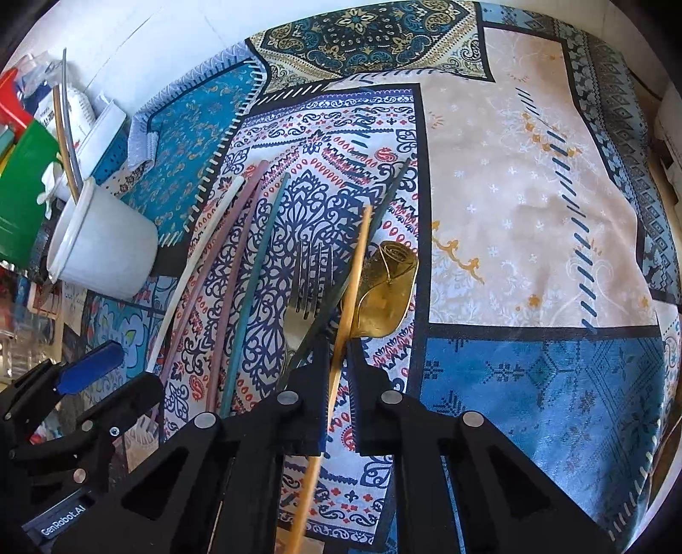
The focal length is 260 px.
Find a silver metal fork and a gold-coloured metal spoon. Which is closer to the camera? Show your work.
Silver metal fork: at (304, 290), depth ≈ 14.5 cm
Gold-coloured metal spoon: at (386, 290), depth ≈ 12.3 cm
Depths: 12.3 < 14.5
Closer to the camera: gold-coloured metal spoon
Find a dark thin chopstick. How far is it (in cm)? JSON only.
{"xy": [383, 200], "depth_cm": 14.2}
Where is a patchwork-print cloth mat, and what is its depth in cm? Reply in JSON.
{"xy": [532, 179], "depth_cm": 12.0}
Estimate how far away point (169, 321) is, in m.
0.17
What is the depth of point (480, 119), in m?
0.14
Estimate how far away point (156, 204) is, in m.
0.22
